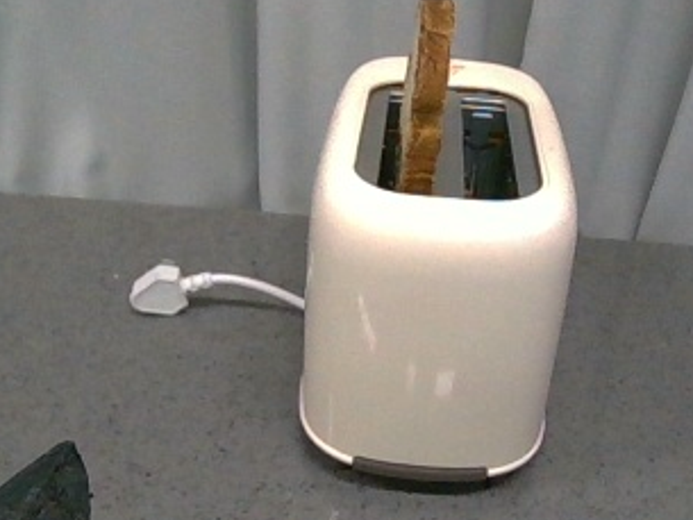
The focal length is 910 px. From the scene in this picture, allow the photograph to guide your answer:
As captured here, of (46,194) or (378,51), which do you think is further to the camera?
(46,194)

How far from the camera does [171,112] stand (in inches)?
28.30

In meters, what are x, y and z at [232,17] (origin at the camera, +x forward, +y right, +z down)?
(0.679, -0.083, -0.177)

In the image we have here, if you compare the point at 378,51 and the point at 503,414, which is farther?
the point at 378,51

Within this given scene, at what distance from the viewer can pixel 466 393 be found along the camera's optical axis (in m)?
0.437

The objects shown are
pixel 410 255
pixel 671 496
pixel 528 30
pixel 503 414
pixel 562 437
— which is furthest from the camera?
pixel 528 30

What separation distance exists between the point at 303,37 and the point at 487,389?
13.28 inches

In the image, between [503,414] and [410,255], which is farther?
[503,414]

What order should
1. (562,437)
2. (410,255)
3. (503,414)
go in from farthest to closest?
(562,437)
(503,414)
(410,255)

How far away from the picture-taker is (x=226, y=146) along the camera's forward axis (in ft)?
2.395

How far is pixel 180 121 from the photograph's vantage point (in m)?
0.722

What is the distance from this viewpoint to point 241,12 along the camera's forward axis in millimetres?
679

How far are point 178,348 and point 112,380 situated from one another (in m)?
0.048

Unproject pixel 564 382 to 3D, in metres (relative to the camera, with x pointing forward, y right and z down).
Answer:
(0.565, 0.138, 0.077)

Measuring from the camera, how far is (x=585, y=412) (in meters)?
0.540

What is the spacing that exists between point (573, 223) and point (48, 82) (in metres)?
0.466

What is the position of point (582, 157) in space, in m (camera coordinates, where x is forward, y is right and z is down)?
(0.693, 0.181, -0.078)

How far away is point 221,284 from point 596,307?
10.54 inches

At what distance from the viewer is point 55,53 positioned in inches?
27.87

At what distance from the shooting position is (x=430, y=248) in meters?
0.402

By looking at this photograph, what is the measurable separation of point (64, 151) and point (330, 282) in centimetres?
40.4

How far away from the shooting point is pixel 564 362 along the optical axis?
584 millimetres

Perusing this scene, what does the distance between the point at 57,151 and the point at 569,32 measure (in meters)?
0.412
